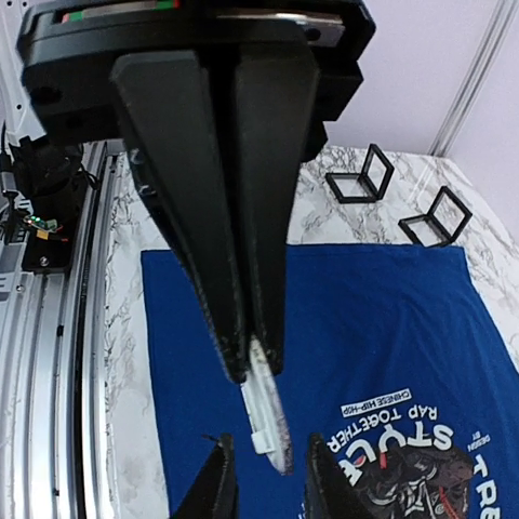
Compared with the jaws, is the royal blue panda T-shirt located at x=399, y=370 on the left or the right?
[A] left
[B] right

B

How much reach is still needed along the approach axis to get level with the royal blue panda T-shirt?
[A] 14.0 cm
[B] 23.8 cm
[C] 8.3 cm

B

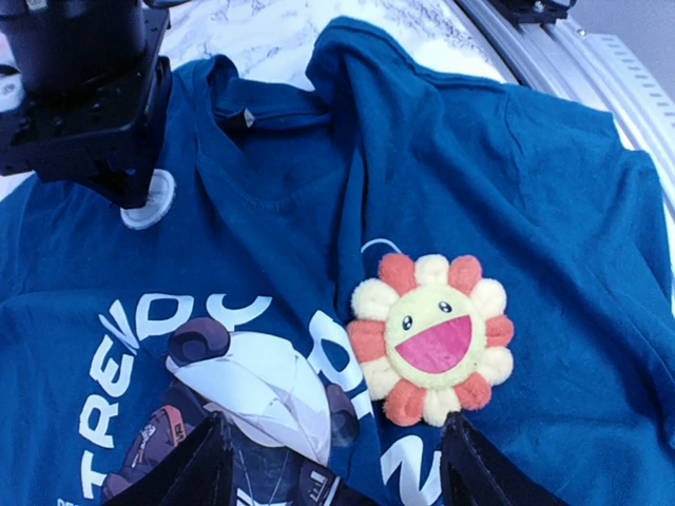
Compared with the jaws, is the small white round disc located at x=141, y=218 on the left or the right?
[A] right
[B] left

B

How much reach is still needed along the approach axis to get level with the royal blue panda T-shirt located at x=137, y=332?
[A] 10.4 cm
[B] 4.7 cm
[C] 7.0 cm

B

